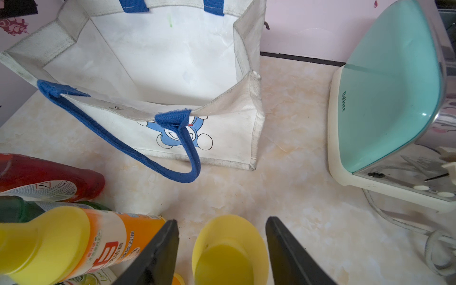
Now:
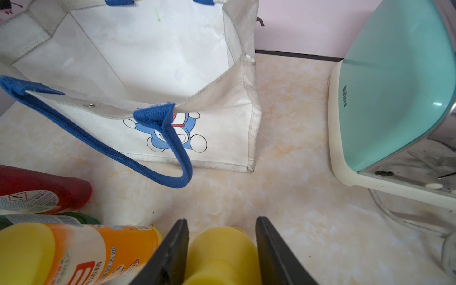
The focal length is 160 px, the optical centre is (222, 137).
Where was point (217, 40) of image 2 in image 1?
[225, 47]
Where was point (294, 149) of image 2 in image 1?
[294, 149]
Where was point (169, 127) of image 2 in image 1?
[184, 129]
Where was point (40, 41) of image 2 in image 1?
[66, 46]
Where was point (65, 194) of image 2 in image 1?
[82, 185]
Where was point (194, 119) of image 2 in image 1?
[202, 119]
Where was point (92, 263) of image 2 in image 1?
[117, 243]
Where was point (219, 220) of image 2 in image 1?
[223, 213]
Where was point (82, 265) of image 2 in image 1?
[109, 244]
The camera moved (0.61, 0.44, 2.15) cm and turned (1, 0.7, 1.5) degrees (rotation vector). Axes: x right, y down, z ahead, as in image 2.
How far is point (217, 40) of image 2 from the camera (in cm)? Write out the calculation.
Same point in image 1: (225, 47)
Lens distortion: small, but non-square pixels can throw off triangulation
Depth ≈ 25.2 cm
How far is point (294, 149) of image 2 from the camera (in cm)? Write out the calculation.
Same point in image 1: (294, 149)
Lens distortion: small
With the camera's turn undone = (294, 149) rotated by (-1, -0.7, -1.5) degrees = (292, 150)
Disparity in x = 292 - 294 = -2 px, too small to triangulate
Depth ≈ 32.5 cm
